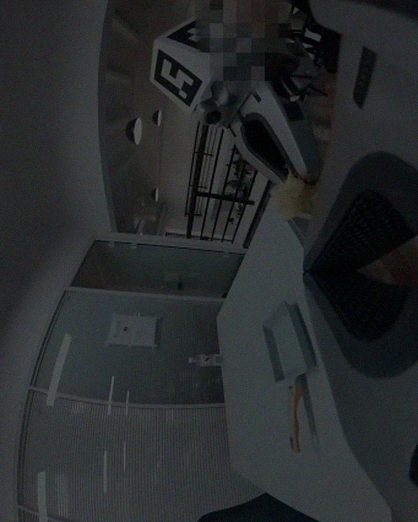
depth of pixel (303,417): 1.1 feet
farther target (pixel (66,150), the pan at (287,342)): pixel (66,150)
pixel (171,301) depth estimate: 6.1 feet
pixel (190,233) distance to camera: 9.1 feet
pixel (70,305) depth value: 5.3 feet
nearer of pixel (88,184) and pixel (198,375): pixel (198,375)
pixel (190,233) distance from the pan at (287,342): 8.0 feet
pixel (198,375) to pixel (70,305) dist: 4.7 feet
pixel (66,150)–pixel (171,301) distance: 6.7 feet
